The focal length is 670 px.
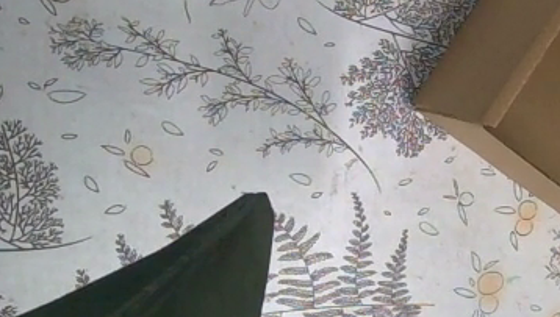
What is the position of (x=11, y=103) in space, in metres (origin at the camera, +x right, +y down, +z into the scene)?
(-0.088, -0.019, 0.249)

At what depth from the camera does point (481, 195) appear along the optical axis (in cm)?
28.4

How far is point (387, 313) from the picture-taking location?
286mm

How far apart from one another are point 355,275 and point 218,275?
17.1 centimetres

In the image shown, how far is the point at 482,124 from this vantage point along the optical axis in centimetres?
21.4

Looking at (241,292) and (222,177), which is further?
(222,177)

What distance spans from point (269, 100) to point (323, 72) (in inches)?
0.91

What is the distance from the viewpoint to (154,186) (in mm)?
262

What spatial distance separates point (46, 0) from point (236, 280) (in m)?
0.156

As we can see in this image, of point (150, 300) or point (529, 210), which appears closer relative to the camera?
point (150, 300)

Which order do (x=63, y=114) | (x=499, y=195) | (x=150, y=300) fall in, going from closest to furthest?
(x=150, y=300) → (x=63, y=114) → (x=499, y=195)

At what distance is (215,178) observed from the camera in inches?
10.41

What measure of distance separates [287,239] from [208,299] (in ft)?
0.528

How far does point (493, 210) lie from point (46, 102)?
18.0 cm

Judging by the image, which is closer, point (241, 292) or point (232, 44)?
point (241, 292)

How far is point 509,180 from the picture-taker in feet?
0.935

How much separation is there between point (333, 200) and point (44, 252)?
0.104 meters

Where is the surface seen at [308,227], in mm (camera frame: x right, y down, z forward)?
(12, 27, 274)

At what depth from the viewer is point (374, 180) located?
275 mm

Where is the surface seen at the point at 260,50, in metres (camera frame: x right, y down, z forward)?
(-0.006, -0.041, 0.259)

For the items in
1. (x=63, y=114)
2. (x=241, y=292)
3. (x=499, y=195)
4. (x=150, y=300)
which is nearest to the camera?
(x=150, y=300)

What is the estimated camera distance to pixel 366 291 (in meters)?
0.282

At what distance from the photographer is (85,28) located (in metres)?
0.249
